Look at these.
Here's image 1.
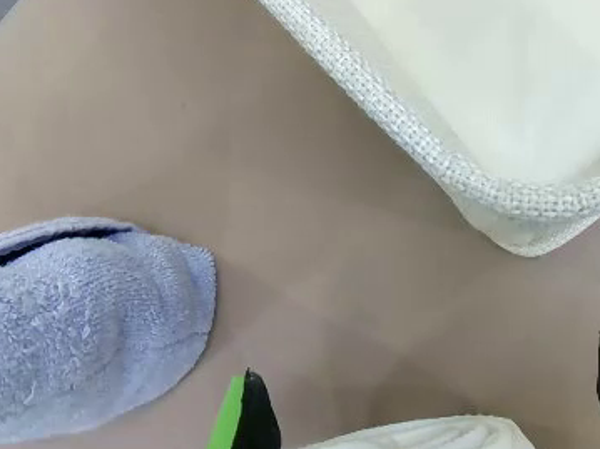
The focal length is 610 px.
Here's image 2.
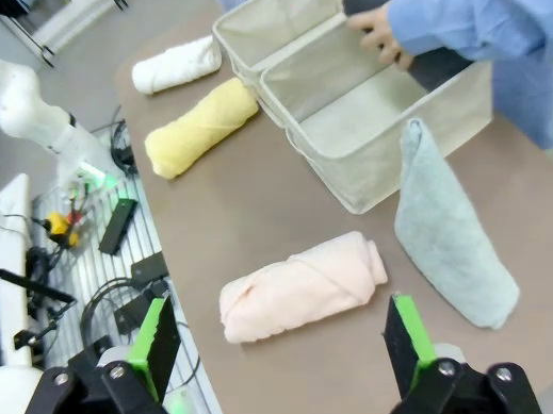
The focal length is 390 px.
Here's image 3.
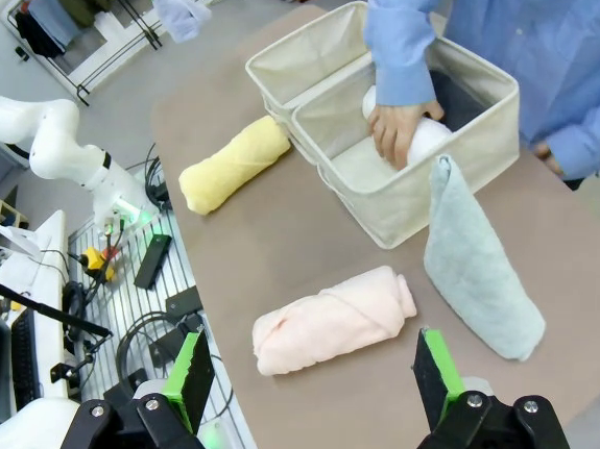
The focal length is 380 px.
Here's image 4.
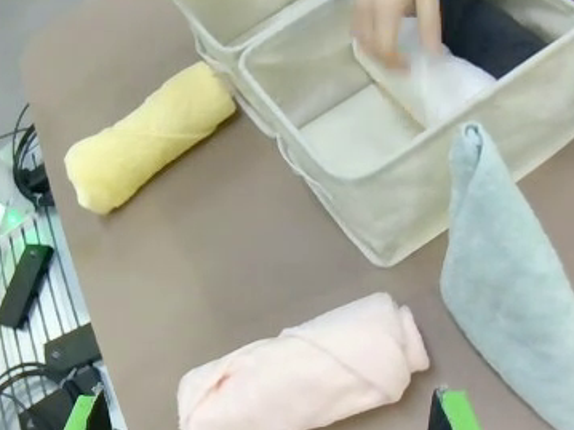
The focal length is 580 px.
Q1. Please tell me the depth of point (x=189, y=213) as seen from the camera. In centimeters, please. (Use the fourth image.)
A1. ~67.1 centimeters

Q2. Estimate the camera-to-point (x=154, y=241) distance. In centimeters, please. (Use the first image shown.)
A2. ~26.0 centimeters

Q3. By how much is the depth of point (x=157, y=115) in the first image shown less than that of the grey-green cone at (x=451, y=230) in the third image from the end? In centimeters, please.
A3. 8.4 centimeters

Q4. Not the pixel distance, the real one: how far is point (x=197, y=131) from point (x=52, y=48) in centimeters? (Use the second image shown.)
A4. ~421.6 centimeters

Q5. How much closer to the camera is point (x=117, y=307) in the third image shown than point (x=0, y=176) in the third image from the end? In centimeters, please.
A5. 199.6 centimeters

